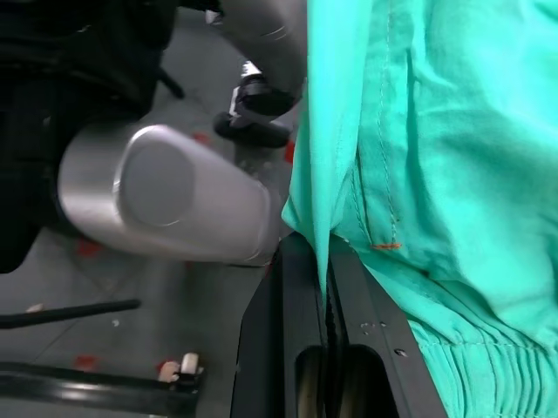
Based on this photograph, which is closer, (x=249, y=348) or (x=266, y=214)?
(x=249, y=348)

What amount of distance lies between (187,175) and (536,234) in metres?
0.210

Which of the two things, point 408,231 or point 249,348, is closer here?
point 249,348

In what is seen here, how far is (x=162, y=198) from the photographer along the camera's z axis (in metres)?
0.236

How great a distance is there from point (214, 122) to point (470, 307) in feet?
2.600

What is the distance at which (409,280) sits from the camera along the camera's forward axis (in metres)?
0.105

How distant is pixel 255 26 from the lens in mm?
374

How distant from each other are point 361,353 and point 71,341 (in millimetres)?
969

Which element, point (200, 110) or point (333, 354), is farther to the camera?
point (200, 110)

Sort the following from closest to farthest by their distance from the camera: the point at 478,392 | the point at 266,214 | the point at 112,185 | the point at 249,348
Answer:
the point at 249,348, the point at 478,392, the point at 112,185, the point at 266,214

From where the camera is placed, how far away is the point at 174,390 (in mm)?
751

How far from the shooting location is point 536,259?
0.328 feet

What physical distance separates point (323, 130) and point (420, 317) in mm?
60

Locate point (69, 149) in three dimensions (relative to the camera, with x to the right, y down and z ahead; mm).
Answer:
(-135, -41, 222)

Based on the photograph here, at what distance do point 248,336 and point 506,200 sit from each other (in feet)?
0.262

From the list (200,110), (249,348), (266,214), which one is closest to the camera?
(249,348)

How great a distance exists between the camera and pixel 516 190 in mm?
93

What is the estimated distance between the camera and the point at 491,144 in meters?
0.091

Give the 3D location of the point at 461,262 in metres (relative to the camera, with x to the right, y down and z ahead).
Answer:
(0.054, 0.015, 0.099)

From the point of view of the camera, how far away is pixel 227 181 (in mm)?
294

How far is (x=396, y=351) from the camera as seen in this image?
2.39 inches

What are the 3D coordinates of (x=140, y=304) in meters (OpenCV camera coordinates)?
(-0.334, 0.231, 0.848)

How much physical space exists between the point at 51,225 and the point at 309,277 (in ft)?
0.788
